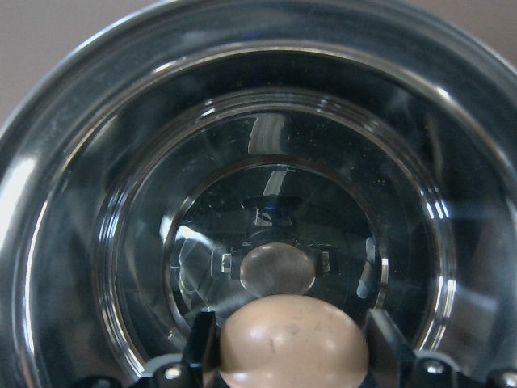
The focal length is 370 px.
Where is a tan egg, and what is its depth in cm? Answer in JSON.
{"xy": [284, 341], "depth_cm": 13.4}
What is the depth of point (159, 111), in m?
0.173
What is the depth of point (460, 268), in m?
0.196
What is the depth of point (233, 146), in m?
0.211
